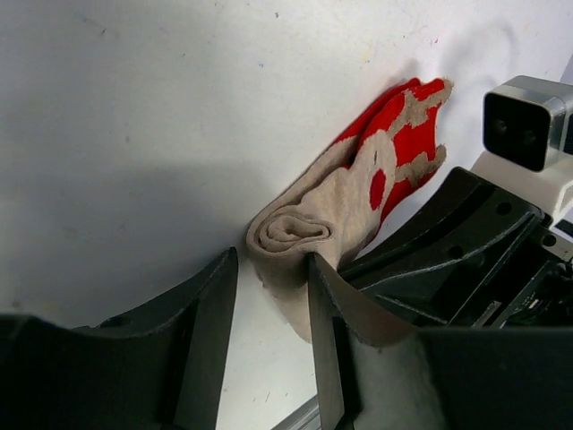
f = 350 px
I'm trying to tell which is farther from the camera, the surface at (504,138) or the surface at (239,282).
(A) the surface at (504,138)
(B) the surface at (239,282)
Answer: A
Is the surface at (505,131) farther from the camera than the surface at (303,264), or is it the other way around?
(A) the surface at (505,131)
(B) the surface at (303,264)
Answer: A
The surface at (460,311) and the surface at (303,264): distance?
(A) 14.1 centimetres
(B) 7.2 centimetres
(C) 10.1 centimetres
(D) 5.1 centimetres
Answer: C
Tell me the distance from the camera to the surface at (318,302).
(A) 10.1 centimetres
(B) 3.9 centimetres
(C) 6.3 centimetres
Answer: A
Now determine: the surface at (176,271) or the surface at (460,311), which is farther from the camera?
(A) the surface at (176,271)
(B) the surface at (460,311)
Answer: B
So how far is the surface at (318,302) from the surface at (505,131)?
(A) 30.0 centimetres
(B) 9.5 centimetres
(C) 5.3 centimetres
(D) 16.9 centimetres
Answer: D
